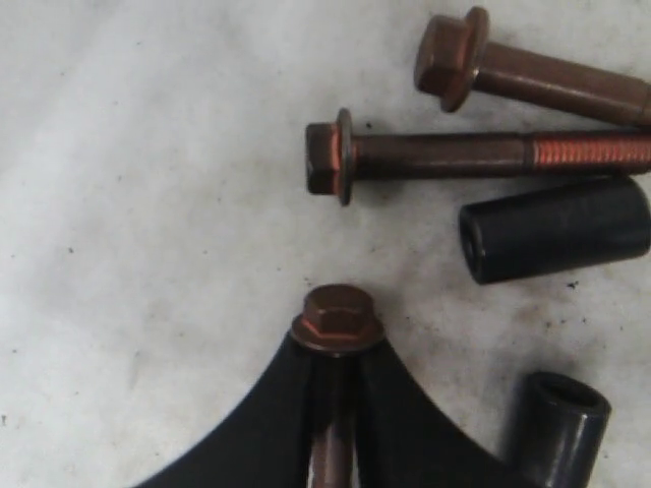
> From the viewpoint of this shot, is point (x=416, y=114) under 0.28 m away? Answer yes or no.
yes
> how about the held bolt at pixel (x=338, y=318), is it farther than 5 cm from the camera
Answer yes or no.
yes
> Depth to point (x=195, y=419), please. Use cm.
That's 13.0 cm.
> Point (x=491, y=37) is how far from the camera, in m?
It's roughly 0.109 m from the lens.
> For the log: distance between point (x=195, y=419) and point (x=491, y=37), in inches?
Around 4.6 in, point to point.
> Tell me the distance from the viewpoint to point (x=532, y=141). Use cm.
Somewhere near 10.4 cm.
